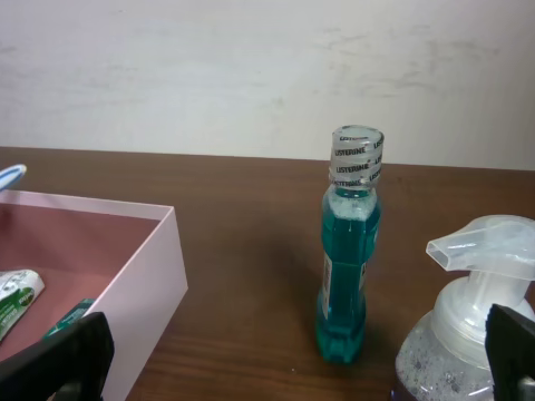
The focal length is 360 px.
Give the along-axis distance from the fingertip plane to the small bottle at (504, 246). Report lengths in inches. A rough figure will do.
2 inches
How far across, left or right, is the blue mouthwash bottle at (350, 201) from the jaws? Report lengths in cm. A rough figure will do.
4 centimeters to the right
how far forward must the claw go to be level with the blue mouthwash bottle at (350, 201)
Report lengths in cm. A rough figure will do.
13 centimeters
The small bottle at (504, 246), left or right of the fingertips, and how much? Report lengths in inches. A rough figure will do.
3 inches to the right
